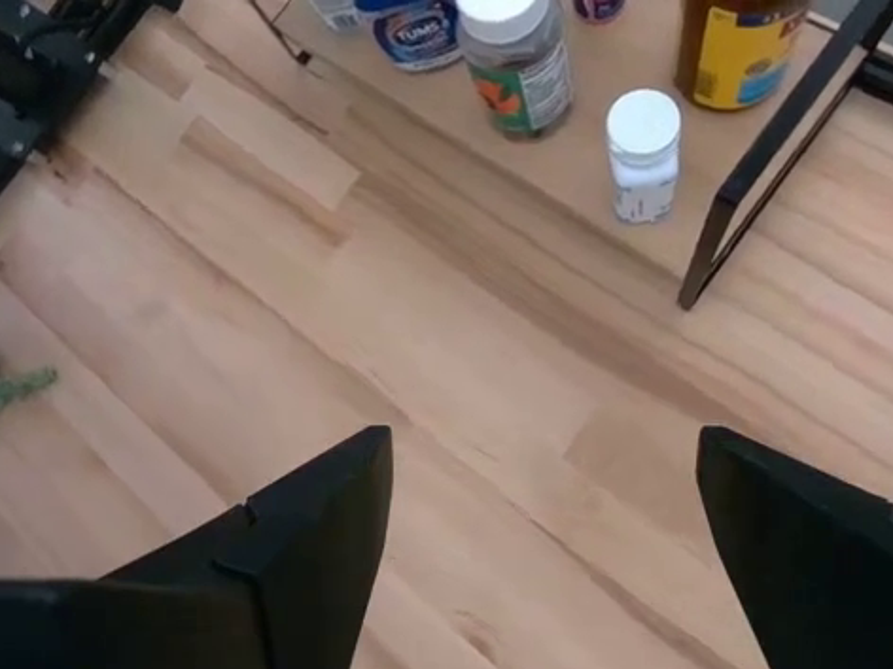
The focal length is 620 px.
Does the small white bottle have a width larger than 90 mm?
no

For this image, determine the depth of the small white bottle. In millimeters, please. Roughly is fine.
roughly 333 mm

